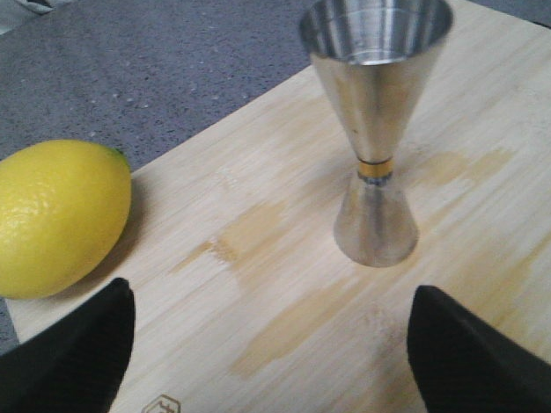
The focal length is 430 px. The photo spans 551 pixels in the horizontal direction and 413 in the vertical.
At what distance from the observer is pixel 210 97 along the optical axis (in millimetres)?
339

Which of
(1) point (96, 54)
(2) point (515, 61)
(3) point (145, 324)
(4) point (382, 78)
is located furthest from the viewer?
(1) point (96, 54)

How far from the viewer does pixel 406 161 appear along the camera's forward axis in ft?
0.80

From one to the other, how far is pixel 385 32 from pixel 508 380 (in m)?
0.11

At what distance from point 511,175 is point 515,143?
0.02 meters

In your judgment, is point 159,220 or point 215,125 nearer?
point 159,220

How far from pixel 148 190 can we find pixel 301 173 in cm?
9.2

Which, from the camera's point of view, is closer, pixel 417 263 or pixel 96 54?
pixel 417 263

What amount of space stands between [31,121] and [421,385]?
0.36 m

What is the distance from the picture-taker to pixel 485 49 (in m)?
0.29

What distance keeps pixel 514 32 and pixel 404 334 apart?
23.5 centimetres

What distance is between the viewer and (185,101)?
0.34 metres

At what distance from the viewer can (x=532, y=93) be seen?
0.853 feet

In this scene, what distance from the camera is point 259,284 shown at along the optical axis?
0.21 metres

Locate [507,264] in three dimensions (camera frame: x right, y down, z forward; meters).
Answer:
(0.105, 0.026, 0.200)

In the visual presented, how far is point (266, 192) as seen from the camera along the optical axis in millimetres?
247

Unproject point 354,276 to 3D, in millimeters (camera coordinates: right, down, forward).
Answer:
(37, 33, 208)

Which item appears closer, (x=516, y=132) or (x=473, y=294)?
(x=473, y=294)

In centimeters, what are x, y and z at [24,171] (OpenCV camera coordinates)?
(-11.1, -1.5, 19.2)

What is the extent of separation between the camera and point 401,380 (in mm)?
178

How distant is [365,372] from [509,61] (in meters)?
0.22

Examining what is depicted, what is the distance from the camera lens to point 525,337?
0.18 meters

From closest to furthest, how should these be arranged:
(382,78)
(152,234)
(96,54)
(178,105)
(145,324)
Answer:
(382,78), (145,324), (152,234), (178,105), (96,54)
